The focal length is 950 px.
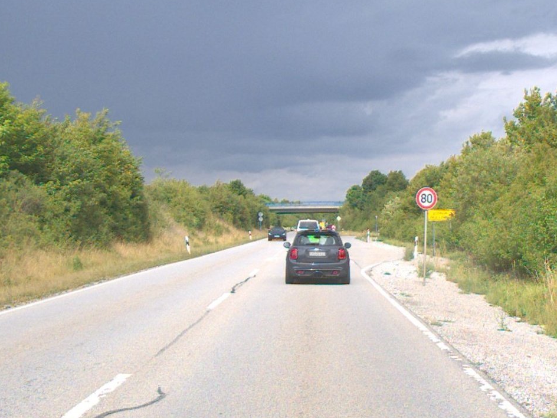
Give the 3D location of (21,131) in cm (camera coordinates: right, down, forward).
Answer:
(-1048, -302, 3973)

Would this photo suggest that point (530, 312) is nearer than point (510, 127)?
Yes

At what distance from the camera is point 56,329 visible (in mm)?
14604

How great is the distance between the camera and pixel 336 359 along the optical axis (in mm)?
10924

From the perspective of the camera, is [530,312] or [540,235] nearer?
[530,312]

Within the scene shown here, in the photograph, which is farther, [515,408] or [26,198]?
[26,198]

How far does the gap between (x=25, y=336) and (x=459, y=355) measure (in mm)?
6256

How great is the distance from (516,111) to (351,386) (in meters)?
46.2

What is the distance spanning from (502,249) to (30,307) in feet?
46.7

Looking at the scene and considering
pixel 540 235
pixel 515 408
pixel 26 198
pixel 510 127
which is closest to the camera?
pixel 515 408

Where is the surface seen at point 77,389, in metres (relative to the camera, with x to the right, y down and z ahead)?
(-1.89, 1.63, 9.10)

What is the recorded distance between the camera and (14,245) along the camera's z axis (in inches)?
1304

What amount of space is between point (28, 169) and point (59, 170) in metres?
2.18

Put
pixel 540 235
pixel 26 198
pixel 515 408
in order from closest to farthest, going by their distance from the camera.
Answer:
1. pixel 515 408
2. pixel 540 235
3. pixel 26 198

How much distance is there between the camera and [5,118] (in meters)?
39.7

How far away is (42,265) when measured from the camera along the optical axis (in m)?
33.3

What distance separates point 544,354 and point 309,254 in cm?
1219

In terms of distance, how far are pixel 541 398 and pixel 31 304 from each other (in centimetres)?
1335

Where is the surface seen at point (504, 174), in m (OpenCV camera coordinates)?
(10.35, -1.52, 43.15)

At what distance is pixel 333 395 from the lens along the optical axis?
868cm

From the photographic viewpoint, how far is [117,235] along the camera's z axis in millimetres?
50924

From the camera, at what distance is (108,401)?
8490 mm

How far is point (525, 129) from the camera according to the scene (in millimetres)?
49095
